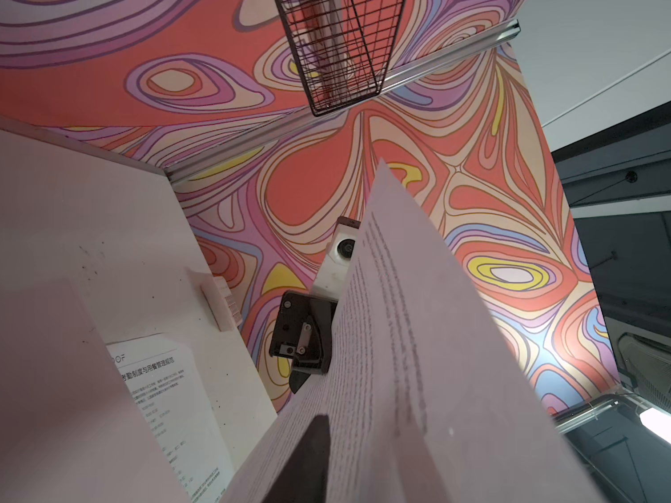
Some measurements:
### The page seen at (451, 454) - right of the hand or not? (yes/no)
Yes.

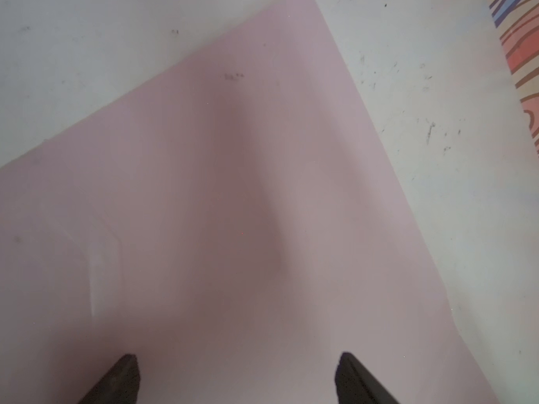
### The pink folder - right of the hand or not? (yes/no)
No.

